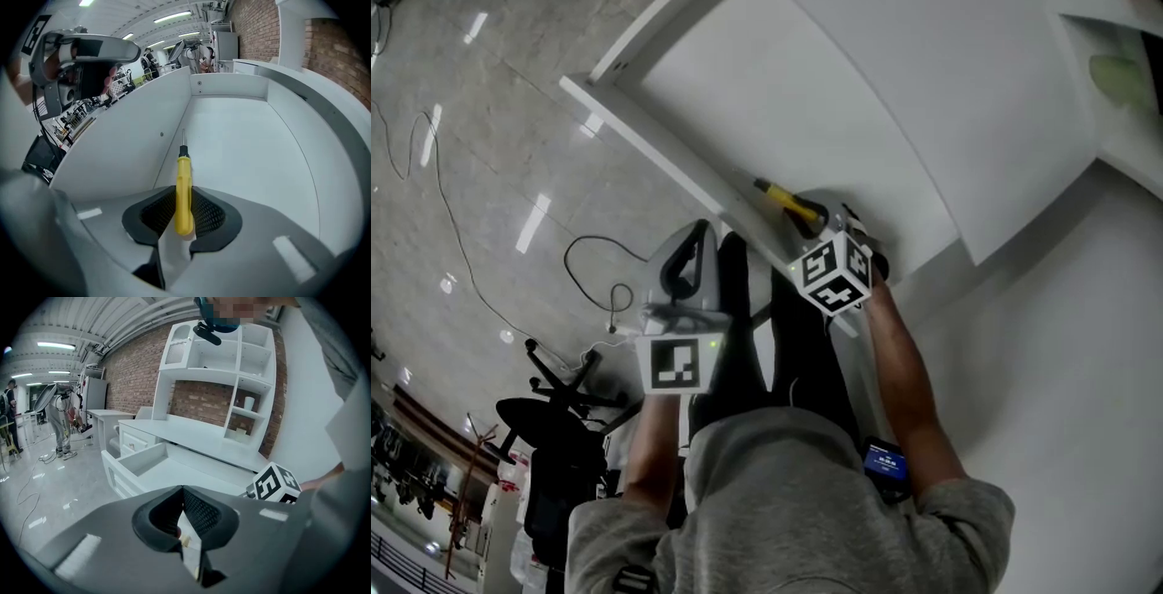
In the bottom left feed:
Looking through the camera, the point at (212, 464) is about 384 mm away.
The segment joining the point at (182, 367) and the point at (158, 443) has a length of 657 mm.
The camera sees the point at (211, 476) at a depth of 397 mm.
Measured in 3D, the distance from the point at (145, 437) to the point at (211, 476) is 397 mm.
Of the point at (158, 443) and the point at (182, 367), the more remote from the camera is the point at (182, 367).
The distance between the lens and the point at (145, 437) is 457 mm.
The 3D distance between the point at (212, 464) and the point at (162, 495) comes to 342 mm.
